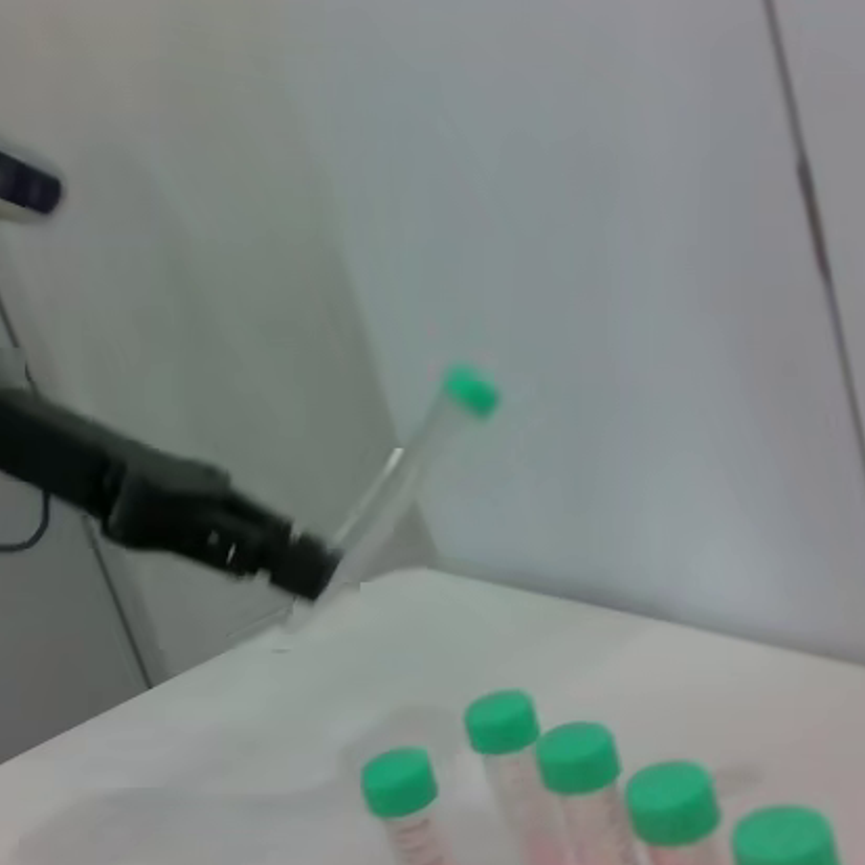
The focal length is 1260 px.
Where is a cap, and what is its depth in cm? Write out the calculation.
Location: (784, 847)
Edge pixels: (735, 864), (834, 844)
Apparent size = sqrt((834 - 735)**2 + (864 - 844)**2) = 101 px
Physical size ~ 2.0 cm
Distance = focal length * physical size / apparent size = 1260 * 2.0 / 101 = 25.0 cm
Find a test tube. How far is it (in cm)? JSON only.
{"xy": [398, 775], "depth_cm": 33.8}
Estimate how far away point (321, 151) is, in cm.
81.8
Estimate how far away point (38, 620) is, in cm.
174.5
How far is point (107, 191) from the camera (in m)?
1.27
